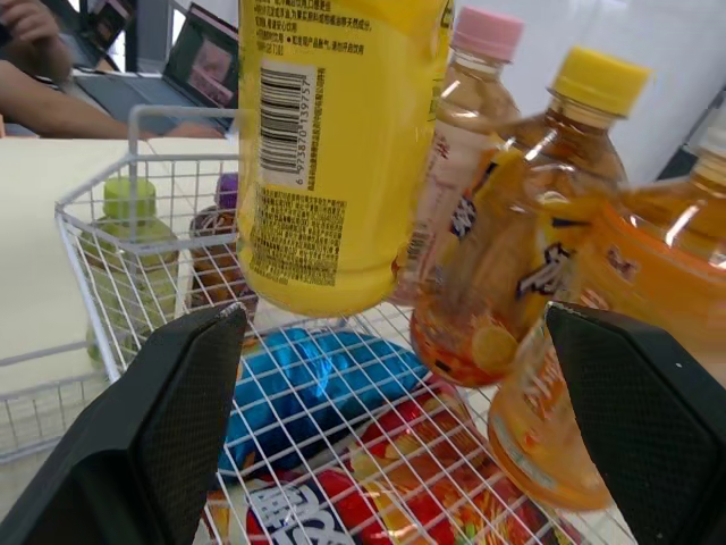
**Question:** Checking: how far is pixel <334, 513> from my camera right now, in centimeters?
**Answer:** 22.0

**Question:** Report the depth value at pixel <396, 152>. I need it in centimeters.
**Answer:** 13.1

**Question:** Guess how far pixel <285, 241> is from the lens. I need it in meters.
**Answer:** 0.141

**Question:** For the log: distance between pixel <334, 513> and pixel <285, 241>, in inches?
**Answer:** 6.0

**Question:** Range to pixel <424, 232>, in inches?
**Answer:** 9.0

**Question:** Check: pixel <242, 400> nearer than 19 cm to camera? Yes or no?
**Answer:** no

